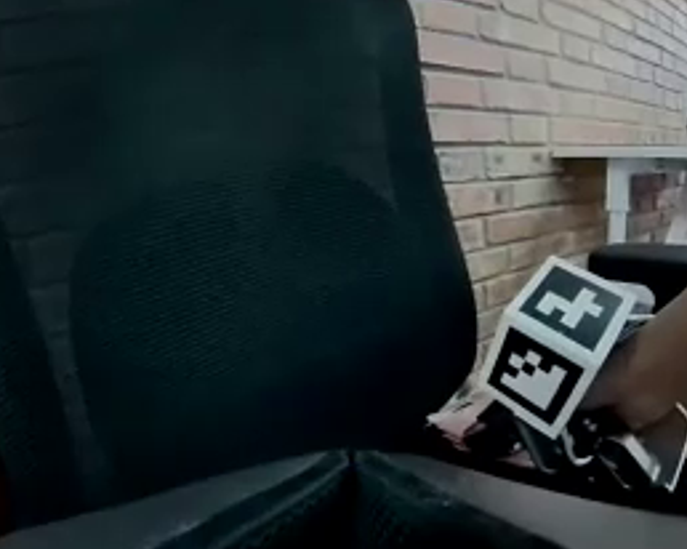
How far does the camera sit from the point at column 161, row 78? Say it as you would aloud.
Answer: eleven inches
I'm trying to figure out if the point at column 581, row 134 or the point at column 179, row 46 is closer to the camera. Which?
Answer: the point at column 179, row 46
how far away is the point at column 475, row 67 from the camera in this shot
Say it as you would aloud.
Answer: twenty-six inches
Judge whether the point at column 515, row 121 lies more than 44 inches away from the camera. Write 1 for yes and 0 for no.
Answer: 0
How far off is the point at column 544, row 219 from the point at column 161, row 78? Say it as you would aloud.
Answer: thirty-one inches
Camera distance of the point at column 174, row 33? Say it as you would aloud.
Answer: eleven inches
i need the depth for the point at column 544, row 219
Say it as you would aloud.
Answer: thirty-two inches
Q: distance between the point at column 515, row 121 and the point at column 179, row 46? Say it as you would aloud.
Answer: twenty-six inches
